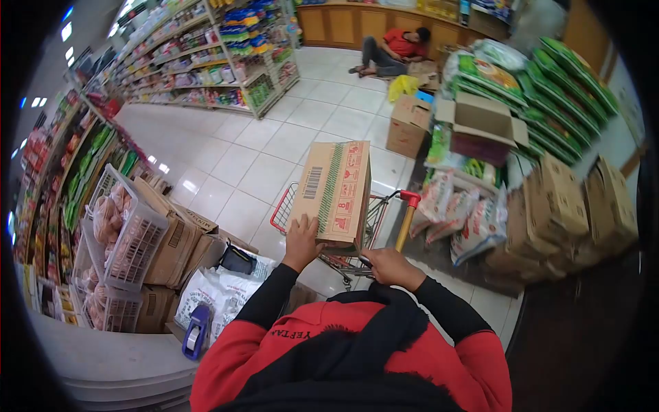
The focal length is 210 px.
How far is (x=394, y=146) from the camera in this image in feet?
5.452

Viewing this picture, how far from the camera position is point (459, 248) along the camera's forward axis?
119.2cm

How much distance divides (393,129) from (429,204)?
2.326 ft

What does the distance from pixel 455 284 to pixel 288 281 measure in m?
1.296

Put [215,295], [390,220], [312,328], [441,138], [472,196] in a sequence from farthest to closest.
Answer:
[390,220], [441,138], [472,196], [215,295], [312,328]

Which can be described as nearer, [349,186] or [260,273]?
[349,186]

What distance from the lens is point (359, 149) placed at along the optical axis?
0.664 metres

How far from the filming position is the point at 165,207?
51.3 centimetres

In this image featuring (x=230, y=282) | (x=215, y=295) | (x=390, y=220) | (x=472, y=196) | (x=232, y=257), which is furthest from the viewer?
(x=390, y=220)

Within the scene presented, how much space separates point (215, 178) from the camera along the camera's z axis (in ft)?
6.270

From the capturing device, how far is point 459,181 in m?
1.091

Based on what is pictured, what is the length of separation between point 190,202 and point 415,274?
2.181m

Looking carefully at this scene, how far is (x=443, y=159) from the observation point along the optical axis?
3.800 ft

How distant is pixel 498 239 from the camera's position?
837mm

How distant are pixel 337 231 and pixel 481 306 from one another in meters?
1.292

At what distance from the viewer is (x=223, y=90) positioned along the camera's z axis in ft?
6.643

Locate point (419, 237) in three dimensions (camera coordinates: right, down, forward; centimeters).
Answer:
(58.6, 23.7, 133.1)

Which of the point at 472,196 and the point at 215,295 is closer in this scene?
the point at 215,295

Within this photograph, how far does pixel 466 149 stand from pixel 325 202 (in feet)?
3.319

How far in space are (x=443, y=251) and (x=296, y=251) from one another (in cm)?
120.9

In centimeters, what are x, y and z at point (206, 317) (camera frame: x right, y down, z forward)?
(-41.2, 37.8, 52.2)

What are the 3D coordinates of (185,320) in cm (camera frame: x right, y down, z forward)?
(-54.2, 43.8, 54.6)

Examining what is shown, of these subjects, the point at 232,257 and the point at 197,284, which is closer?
the point at 197,284
